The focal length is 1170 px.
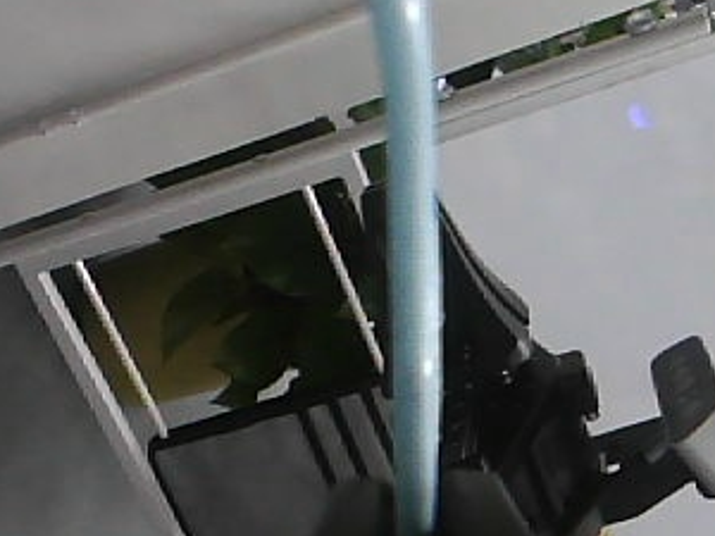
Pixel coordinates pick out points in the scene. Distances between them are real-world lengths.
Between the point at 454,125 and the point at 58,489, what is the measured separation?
1.07m

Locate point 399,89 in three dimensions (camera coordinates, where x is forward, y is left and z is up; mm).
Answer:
(94, -3, 14)

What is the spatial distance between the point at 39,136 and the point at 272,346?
1.701 ft

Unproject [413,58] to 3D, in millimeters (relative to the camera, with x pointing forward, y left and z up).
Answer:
(96, -5, 17)

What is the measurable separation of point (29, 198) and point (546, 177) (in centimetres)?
71.2

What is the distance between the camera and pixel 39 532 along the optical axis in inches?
70.26

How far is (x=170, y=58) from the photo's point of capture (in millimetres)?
1392

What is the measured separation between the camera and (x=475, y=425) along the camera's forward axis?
16.39 inches

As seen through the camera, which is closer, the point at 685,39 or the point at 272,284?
the point at 685,39

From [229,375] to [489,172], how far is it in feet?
2.69

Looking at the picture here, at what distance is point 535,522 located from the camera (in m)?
0.41

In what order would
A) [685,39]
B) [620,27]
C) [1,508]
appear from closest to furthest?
[685,39] < [620,27] < [1,508]

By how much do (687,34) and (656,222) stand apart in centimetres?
18.2

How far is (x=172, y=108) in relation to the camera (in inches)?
55.87

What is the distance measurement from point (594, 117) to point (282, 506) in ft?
1.74

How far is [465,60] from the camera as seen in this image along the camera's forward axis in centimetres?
135.1

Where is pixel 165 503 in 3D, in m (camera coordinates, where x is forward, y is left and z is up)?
(1.290, 0.209, -0.258)

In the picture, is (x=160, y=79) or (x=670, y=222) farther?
(x=160, y=79)

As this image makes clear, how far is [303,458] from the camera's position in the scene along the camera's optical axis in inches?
48.68

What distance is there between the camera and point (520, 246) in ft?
3.70

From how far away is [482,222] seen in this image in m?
1.12

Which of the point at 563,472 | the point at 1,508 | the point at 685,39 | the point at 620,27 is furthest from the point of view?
the point at 1,508

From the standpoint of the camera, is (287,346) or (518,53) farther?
(287,346)
